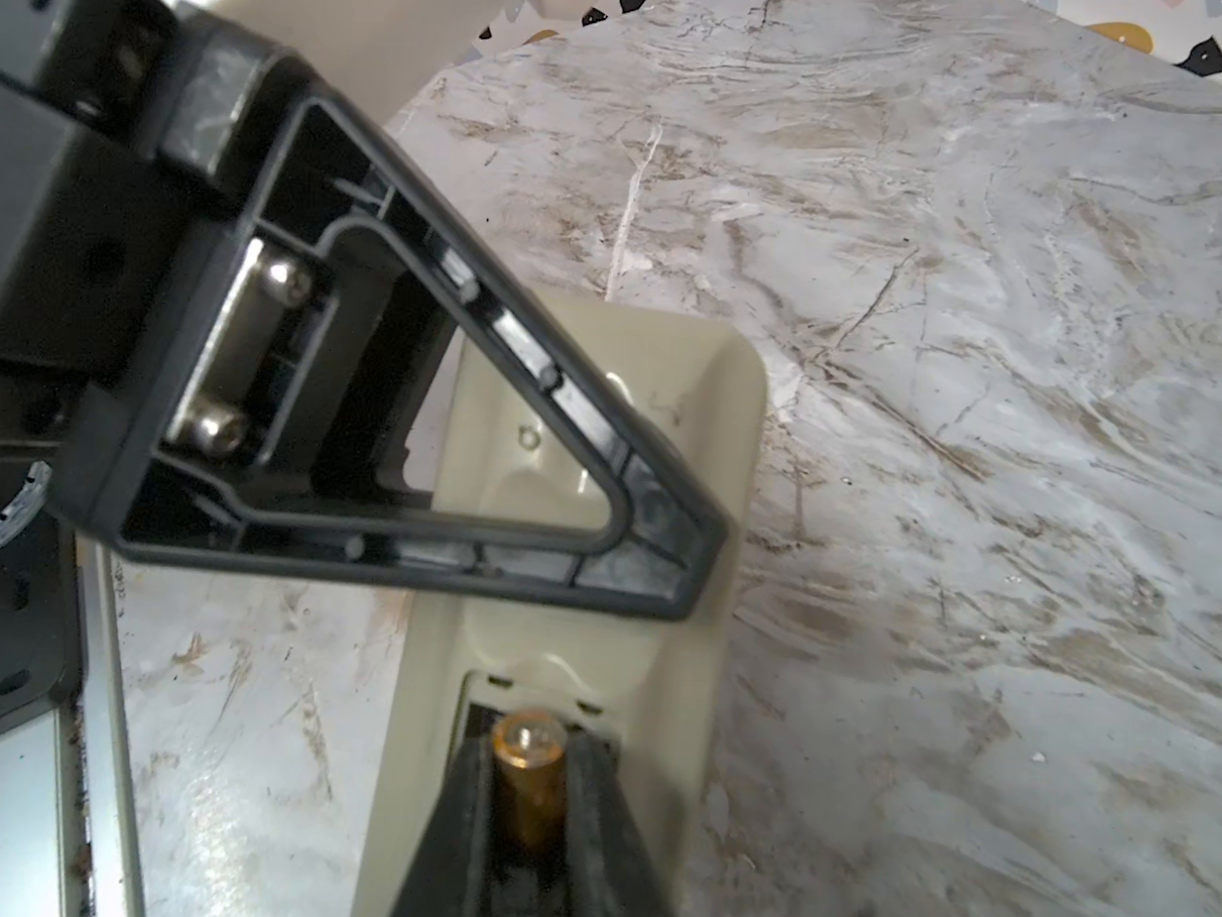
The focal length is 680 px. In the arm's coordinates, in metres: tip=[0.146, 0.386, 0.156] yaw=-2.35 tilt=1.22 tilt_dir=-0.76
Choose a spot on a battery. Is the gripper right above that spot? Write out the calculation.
Battery: pixel (526, 778)
Spot straight below the gripper: (523, 774)
Error right in the picture ≈ 0.001 m
Error up in the picture ≈ -0.003 m
Picture right, in the arm's axes = (cos(yaw), sin(yaw)) = (cos(-2.35), sin(-2.35)) = (-0.703, -0.711)
Picture up, in the arm's axes = (-sin(yaw), cos(yaw)) = (0.711, -0.703)
Move = error right × picture right + error up × picture up = 0.001 × (-0.703, -0.711) + (-0.003) × (0.711, -0.703) = (-0.003, 0.001) m
Target = tip + move = (0.146, 0.386) + (-0.003, 0.001) = (0.143, 0.387) m
Length of the move = √((-0.003)² + 0.001²) = 0.003 m
Lined up (within 0.02 m)? 0.003 < 0.02, so yes
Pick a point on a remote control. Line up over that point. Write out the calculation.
Remote control: pixel (705, 375)
Spot straight below the gripper: (523, 774)
Error right in the picture ≈ 0.030 m
Error up in the picture ≈ 0.042 m
Picture right, in the arm's axes = (cos(yaw), sin(yaw)) = (cos(-2.35), sin(-2.35)) = (-0.703, -0.711)
Picture up, in the arm's axes = (-sin(yaw), cos(yaw)) = (0.711, -0.703)
Move = error right × picture right + error up × picture up = 0.030 × (-0.703, -0.711) + 0.042 × (0.711, -0.703) = (0.009, -0.051) m
Target = tip + move = (0.146, 0.386) + (0.009, -0.051) = (0.155, 0.335) m
Length of the move = √(0.009² + (-0.051)²) = 0.052 m
Lined up already (within 0.02 m)? 0.052 ≥ 0.02, so no
